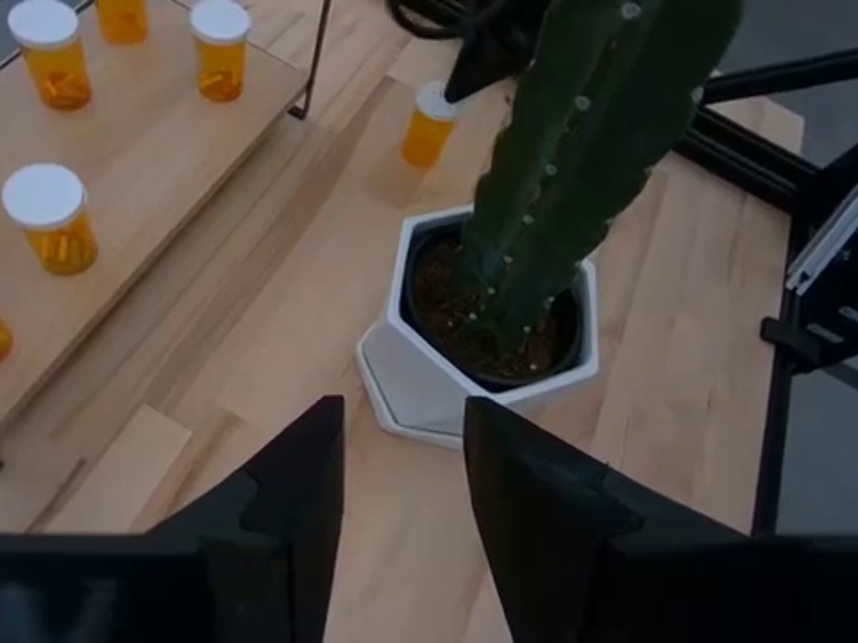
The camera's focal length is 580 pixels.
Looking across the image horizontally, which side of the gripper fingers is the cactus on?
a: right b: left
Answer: a
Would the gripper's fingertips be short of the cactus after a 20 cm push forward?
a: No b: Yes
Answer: a
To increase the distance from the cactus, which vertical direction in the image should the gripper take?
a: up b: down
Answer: b
